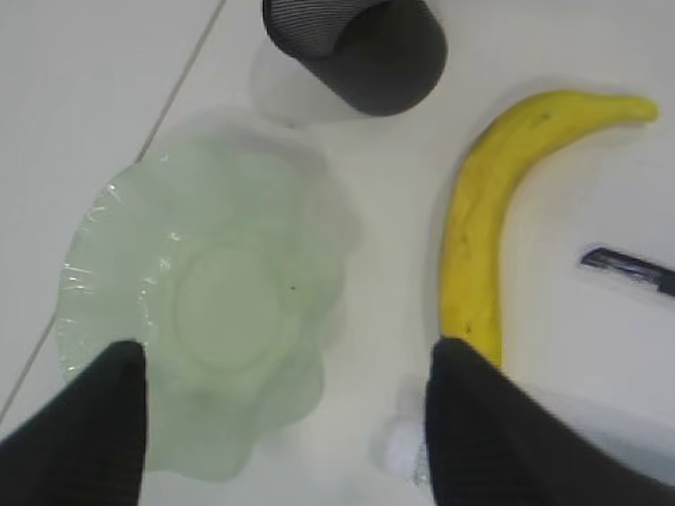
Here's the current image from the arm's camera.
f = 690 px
Prompt: how far is the plate seen at (111, 301) in front of gripper along the direction its pointing
[a] 21.9 inches
[b] 13.7 inches
[c] 8.5 inches
Response: [b] 13.7 inches

Prompt: If I wanted my jaws lined up with the plate seen at (111, 301), how far would I slide sideways?
[a] right: 4.9 inches
[b] left: 4.9 inches
Response: [b] left: 4.9 inches

